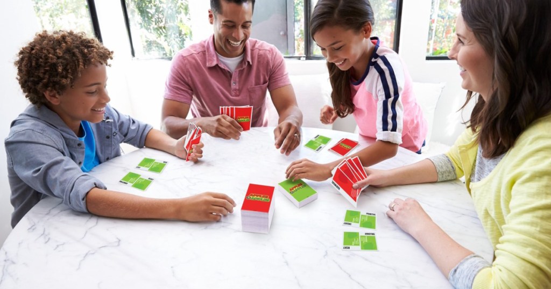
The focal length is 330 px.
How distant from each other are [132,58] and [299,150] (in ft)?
10.1

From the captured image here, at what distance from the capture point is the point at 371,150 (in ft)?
4.41

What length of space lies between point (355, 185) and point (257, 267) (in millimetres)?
467

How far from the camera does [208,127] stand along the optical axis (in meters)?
1.70

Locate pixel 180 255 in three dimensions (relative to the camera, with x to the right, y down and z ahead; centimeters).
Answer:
(-27, 32, 92)

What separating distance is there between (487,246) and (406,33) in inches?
86.1

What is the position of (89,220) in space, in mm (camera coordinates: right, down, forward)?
(-621, 254, 1091)

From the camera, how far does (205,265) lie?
0.89 m

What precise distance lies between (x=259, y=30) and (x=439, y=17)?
1.72m

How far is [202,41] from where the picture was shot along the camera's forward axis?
2096mm

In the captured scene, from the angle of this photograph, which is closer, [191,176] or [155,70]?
[191,176]

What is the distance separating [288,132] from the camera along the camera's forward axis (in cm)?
159

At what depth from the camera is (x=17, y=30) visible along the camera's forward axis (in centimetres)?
224

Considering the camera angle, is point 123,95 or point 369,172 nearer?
point 369,172

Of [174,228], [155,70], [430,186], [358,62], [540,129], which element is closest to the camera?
[540,129]

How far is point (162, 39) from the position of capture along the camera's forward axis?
3.78m

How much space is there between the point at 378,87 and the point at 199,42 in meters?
1.22

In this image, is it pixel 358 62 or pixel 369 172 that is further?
pixel 358 62

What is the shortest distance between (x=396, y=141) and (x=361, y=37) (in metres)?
0.48

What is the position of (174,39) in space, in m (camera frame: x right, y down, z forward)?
(-1.15, -1.20, 3.74)

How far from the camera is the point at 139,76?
3.70 meters

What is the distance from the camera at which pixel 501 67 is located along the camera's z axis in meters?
0.78

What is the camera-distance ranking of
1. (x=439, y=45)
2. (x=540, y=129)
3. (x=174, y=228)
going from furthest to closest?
(x=439, y=45) > (x=174, y=228) > (x=540, y=129)
